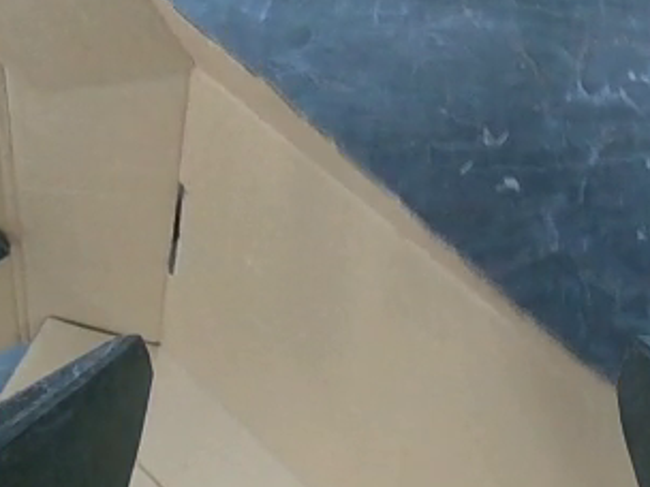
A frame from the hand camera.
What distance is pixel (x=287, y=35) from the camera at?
44.3 centimetres
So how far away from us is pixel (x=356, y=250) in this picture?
28.9 centimetres
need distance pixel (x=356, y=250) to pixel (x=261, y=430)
15.3 centimetres
